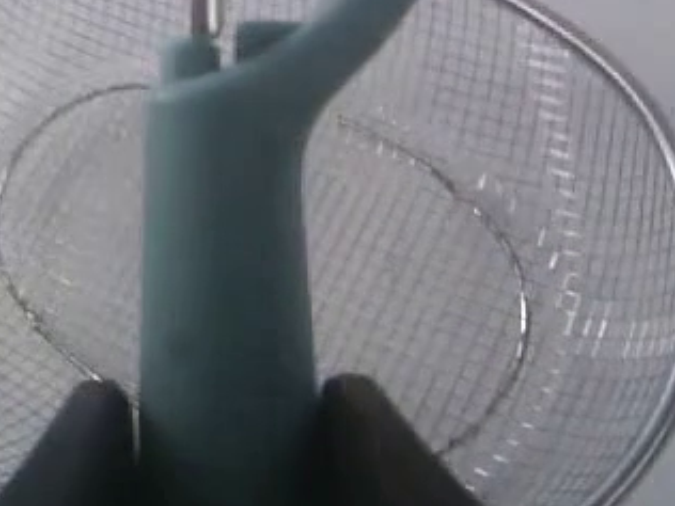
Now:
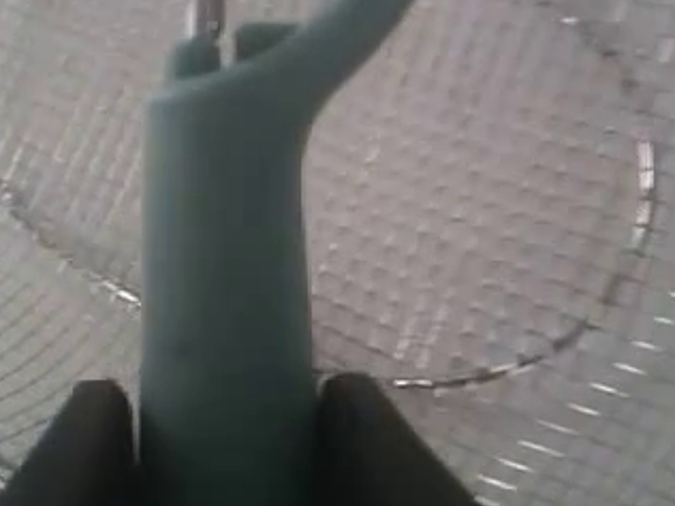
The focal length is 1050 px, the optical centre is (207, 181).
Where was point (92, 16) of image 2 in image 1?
[114, 178]
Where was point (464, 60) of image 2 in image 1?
[399, 234]
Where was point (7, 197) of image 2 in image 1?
[31, 316]
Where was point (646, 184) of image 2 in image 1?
[521, 330]
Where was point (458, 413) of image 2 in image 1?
hidden
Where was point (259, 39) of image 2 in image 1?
on the gripper
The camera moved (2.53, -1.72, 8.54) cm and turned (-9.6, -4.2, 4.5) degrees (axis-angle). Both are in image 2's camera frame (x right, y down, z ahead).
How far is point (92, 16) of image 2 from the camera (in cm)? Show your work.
In image 1: (114, 178)
Lens distortion: small
With the camera's turn undone = (114, 178) rotated by (9.6, 4.2, -4.5) degrees = (184, 5)
Shift in x = 184 − 92 = 92 px
Pixels from centre = 184 − 207 = -23 px
Depth = (focal length × move right − pixels from centre × move ahead) / shift = (1050 × 2.53 − (-23) × 8.54) / 92 = (2656.5 − (-196.42)) / 92 = 2852.92 / 92 = 31.0 cm
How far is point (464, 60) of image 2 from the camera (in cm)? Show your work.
In image 1: (399, 234)
Lens distortion: small
With the camera's turn undone = (399, 234) rotated by (9.6, 4.2, -4.5) degrees = (478, 38)
Shift in y = 38 − 60 = -22 px
Pixels from centre = 38 − 181 = -143 px
Depth = (focal length × move down − pixels from centre × move ahead) / shift = (1050 × (-1.72) − (-143) × 8.54) / (-22) = (-1806 − (-1221.22)) / (-22) = -584.78 / (-22) = 26.6 cm
